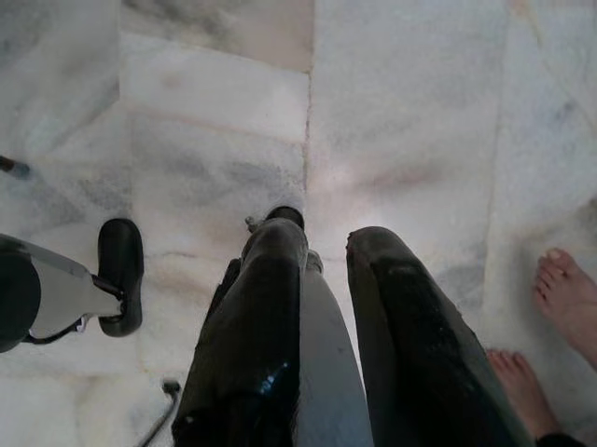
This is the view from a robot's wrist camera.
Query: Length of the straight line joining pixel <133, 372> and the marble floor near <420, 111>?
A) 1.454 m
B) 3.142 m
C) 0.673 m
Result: C
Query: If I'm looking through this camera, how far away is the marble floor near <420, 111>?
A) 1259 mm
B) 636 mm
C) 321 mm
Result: B
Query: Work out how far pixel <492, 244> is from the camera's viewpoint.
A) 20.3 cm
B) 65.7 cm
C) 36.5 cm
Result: B
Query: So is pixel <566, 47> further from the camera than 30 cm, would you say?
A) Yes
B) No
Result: A
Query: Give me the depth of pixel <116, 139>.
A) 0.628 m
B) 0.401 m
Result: A
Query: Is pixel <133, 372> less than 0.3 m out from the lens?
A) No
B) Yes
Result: A
